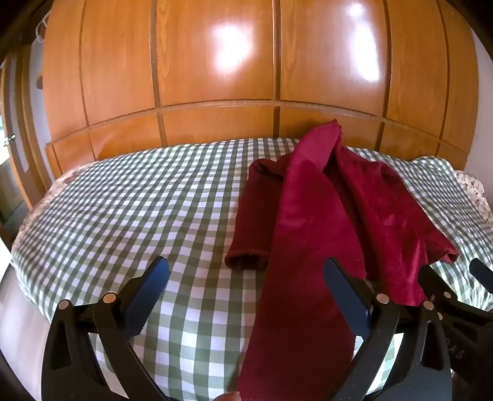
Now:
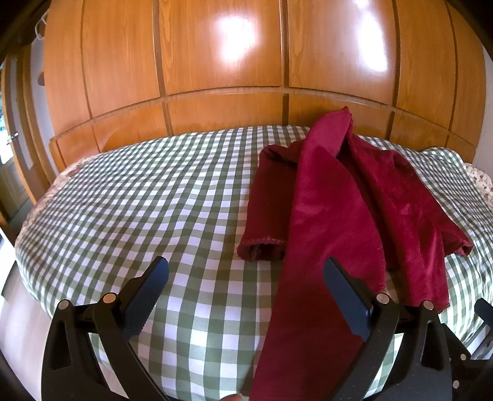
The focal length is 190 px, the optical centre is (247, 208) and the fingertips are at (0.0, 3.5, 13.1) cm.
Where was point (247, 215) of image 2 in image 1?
[235, 227]
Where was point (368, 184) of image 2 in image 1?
[353, 197]
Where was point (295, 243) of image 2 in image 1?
[278, 254]
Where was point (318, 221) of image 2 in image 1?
[300, 234]
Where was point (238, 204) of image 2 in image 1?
[227, 216]
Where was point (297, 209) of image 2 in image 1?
[281, 222]
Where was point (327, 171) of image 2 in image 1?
[312, 185]
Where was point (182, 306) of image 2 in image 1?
[174, 310]
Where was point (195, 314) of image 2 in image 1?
[186, 318]
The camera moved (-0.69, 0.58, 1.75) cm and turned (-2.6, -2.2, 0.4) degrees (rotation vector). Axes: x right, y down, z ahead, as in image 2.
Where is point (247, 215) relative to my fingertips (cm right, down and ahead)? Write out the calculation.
Match in image 1: (235, 227)
Lens distortion: small
With the camera's turn undone = (235, 227) rotated by (2.6, 2.2, -0.4) degrees = (242, 218)
Shift in x = 242 - 247 = -5 px, too small to triangulate
Depth ≈ 24.9 cm
Right of the camera = (x - centre x) * depth / focal length = (247 - 247) * 24.9 / 190 = 0.0 cm
Down from the camera = (y - centre y) * depth / focal length = (215 - 208) * 24.9 / 190 = 0.9 cm
From the fingertips = (right, down, depth) - fingertips = (0.0, 0.9, 24.9) - (0.0, 3.5, 13.1) = (0.0, -2.6, 11.8) cm
Between the fingers? no
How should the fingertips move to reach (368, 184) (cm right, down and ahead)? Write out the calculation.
Match in image 1: (353, 197)
Lens distortion: too large to triangulate
Depth ≈ 26.0 cm
Right of the camera ≈ 19.5 cm
Down from the camera ≈ -3.8 cm
From the fingertips = (right, down, depth) - fingertips = (19.5, -3.8, 26.0) - (0.0, 3.5, 13.1) = (19.5, -7.3, 12.9) cm
Between the fingers? no
